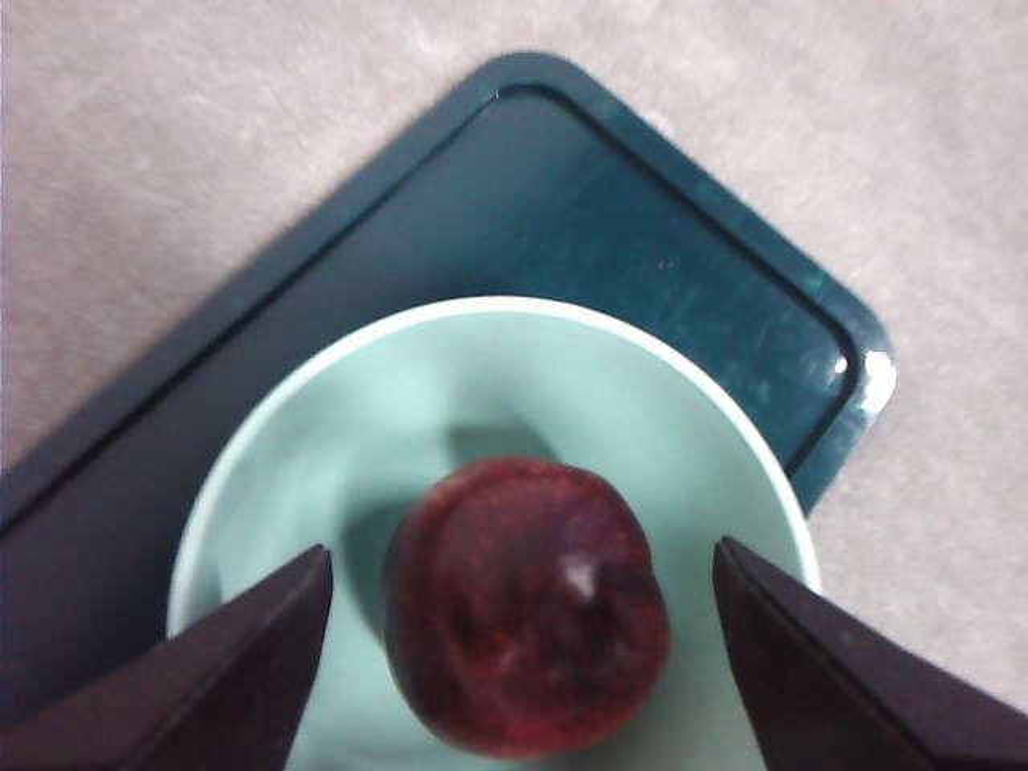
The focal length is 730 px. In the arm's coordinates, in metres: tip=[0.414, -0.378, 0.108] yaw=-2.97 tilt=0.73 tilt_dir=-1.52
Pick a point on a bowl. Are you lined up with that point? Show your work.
Bowl: at (447, 384)
Spot straight below the gripper: (525, 570)
Error right in the picture ≈ -0.015 m
Error up in the picture ≈ 0.046 m
Picture right, in the arm's axes = (cos(yaw), sin(yaw)) = (cos(-2.97), sin(-2.97)) = (-0.985, -0.171)
Picture up, in the arm's axes = (-sin(yaw), cos(yaw)) = (0.171, -0.985)
Move = error right · picture right + error up · picture up = -0.015 · (-0.985, -0.171) + 0.046 · (0.171, -0.985) = (0.023, -0.043) m
Target = tip + move = (0.414, -0.378) + (0.023, -0.043) = (0.437, -0.421) m
Length of the move = √(0.023² + (-0.043)²) = 0.049 m
Lined up (within 0.02 m)? 0.049 ≥ 0.02, so no
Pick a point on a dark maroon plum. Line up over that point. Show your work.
Dark maroon plum: at (530, 638)
Spot straight below the gripper: (525, 570)
Error right in the picture ≈ 0.001 m
Error up in the picture ≈ -0.012 m
Picture right, in the arm's axes = (cos(yaw), sin(yaw)) = (cos(-2.97), sin(-2.97)) = (-0.985, -0.171)
Picture up, in the arm's axes = (-sin(yaw), cos(yaw)) = (0.171, -0.985)
Move = error right · picture right + error up · picture up = 0.001 · (-0.985, -0.171) + (-0.012) · (0.171, -0.985) = (-0.003, 0.012) m
Target = tip + move = (0.414, -0.378) + (-0.003, 0.012) = (0.411, -0.366) m
Length of the move = √((-0.003)² + 0.012²) = 0.012 m
Lined up before moving (within 0.02 m)? 0.012 < 0.02, so yes
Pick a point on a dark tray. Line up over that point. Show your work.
Dark tray: at (530, 185)
Spot straight below the gripper: (525, 570)
Error right in the picture ≈ 0.008 m
Error up in the picture ≈ 0.123 m
Picture right, in the arm's axes = (cos(yaw), sin(yaw)) = (cos(-2.97), sin(-2.97)) = (-0.985, -0.171)
Picture up, in the arm's axes = (-sin(yaw), cos(yaw)) = (0.171, -0.985)
Move = error right · picture right + error up · picture up = 0.008 · (-0.985, -0.171) + 0.123 · (0.171, -0.985) = (0.013, -0.123) m
Target = tip + move = (0.414, -0.378) + (0.013, -0.123) = (0.427, -0.501) m
Length of the move = √(0.013² + (-0.123)²) = 0.124 m
Lined up before moving (within 0.02 m)? 0.124 ≥ 0.02, so no
